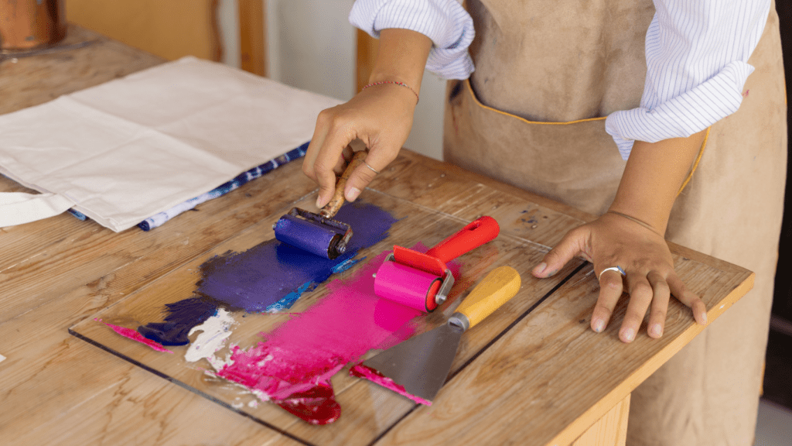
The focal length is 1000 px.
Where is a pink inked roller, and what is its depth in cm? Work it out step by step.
Pixel: (429, 266)
Edge pixels: (380, 296), (497, 224)
Apparent span = √((497 − 380)² + (296 − 224)²) = 137 px
Physical span ≈ 13.7 cm
Distance from the camera = focal length × physical span / apparent span = 1000 × 13.7 / 137 = 100.0 cm
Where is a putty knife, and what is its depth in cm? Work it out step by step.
Pixel: (442, 341)
Edge pixels: (388, 387), (517, 272)
Apparent span = √((517 − 388)² + (387 − 272)²) = 173 px
Physical span ≈ 16.0 cm
Distance from the camera = focal length × physical span / apparent span = 1000 × 16.0 / 173 = 92.5 cm
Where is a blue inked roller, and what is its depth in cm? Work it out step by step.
Pixel: (320, 223)
Edge pixels: (298, 248), (366, 152)
Apparent span = √((366 − 298)² + (248 − 152)²) = 118 px
Physical span ≈ 12.6 cm
Distance from the camera = focal length × physical span / apparent span = 1000 × 12.6 / 118 = 106.8 cm
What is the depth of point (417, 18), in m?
1.234
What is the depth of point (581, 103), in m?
1.249
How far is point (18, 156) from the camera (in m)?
1.242
